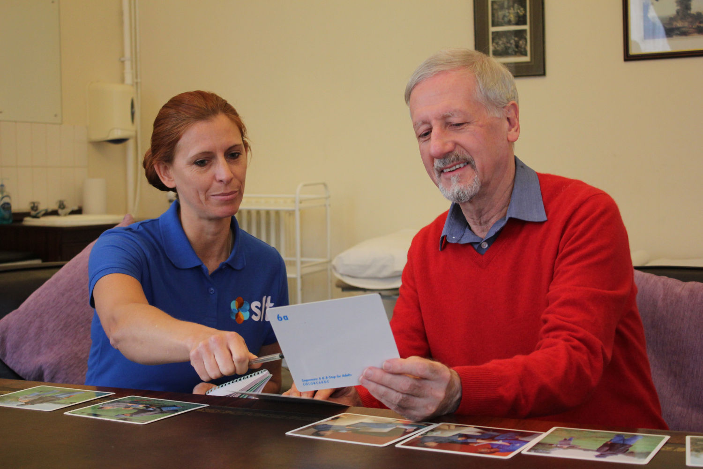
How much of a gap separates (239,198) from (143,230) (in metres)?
0.24

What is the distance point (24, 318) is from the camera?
1.98m

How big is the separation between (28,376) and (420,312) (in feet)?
3.96

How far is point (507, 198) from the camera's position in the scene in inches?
58.2

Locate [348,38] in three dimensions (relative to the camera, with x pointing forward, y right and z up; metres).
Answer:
(3.98, -0.02, 1.15)

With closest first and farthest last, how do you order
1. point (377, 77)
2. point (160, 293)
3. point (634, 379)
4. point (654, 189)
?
point (634, 379) → point (160, 293) → point (654, 189) → point (377, 77)

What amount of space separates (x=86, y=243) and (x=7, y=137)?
82 cm

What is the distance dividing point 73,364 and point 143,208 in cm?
288

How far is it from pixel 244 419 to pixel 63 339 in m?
1.15

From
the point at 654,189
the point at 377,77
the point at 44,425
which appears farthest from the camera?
the point at 377,77

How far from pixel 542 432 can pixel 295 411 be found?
1.29ft

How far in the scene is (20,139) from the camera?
402cm

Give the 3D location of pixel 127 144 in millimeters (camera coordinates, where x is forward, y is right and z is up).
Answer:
(4660, -1537, 617)

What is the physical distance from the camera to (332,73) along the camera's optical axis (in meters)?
4.04

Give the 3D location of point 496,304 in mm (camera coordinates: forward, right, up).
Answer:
(1383, 296, -142)

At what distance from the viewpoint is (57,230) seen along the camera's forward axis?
3.64 m

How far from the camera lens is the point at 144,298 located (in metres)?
1.38

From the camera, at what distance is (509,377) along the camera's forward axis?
108cm

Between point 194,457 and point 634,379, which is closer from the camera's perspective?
point 194,457

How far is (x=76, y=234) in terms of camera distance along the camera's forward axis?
3725 millimetres

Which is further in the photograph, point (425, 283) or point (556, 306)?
point (425, 283)

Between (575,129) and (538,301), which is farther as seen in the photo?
(575,129)

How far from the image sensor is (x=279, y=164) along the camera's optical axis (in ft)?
13.9
